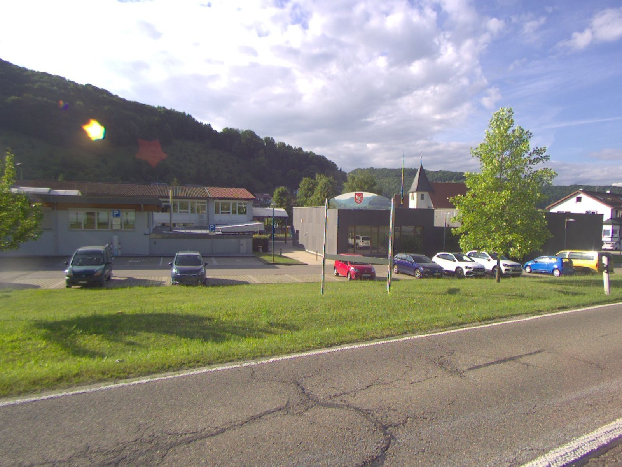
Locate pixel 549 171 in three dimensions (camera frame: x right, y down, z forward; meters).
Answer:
(10.11, -2.55, 16.17)

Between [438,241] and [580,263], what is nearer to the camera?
[580,263]

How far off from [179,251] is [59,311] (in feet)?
82.2

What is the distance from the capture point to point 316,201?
6587 cm

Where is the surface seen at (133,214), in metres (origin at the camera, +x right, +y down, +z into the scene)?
(-15.21, -1.59, 32.91)

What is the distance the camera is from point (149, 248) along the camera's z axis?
3368cm

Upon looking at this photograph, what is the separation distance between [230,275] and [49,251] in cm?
1826

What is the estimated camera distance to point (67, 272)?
17.8 meters

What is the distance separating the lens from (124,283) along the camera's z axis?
59.8ft

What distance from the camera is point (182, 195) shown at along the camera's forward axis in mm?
50410

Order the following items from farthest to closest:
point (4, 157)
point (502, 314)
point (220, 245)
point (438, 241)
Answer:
1. point (438, 241)
2. point (220, 245)
3. point (4, 157)
4. point (502, 314)

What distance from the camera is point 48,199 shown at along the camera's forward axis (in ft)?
101

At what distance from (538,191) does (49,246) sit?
34.6 m

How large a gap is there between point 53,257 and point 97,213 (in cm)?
453

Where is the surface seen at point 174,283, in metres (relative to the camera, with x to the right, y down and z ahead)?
(-6.59, 2.33, 18.54)

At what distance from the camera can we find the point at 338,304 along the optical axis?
9931 millimetres

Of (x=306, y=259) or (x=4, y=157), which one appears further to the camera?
(x=306, y=259)

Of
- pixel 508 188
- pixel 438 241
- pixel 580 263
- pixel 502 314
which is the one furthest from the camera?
pixel 438 241

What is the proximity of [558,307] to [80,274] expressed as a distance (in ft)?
61.5

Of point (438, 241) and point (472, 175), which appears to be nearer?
point (472, 175)

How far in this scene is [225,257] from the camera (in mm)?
32841

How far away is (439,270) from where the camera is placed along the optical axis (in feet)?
81.1

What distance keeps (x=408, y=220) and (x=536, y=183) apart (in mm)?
22517
